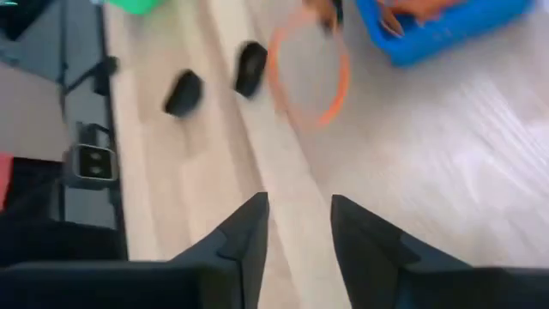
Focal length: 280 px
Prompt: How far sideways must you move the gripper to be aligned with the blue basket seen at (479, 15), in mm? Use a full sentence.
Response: With respect to the gripper tips, the lateral displacement of the blue basket is 110 mm to the right.

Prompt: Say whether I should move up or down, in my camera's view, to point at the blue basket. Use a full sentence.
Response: For pointing at the blue basket, the required shift in the wrist image is up.

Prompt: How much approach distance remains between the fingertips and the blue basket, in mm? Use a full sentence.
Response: The along-axis distance from the fingertips to the blue basket works out to 87 mm.

